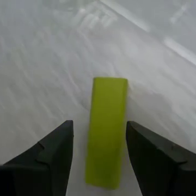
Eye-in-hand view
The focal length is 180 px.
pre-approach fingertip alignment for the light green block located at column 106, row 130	0.4 cm right and 0.9 cm down.
